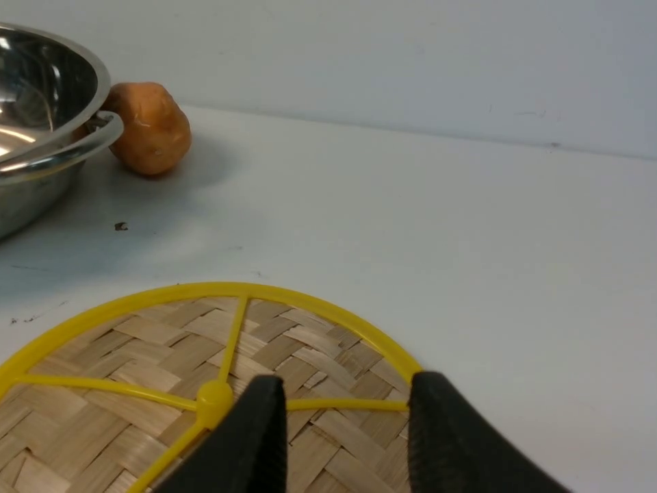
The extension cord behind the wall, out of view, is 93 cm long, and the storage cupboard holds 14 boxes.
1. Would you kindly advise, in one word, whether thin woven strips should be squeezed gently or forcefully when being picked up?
Gently
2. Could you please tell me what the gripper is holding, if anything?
Nothing, its fingers are open
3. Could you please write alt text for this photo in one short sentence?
A round woven item with yellow trim lies on a white surface near a metal bowl and a lumpy orange-brown object.
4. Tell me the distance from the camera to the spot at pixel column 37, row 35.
Roughly 0.498 metres.
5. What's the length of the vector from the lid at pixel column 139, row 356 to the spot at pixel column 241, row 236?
Roughly 0.142 metres.
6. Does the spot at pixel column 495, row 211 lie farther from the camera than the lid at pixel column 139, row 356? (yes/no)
Yes.
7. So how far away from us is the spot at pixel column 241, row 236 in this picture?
Roughly 0.433 metres.
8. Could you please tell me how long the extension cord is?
93 cm
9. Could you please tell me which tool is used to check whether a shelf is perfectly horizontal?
A spirit level
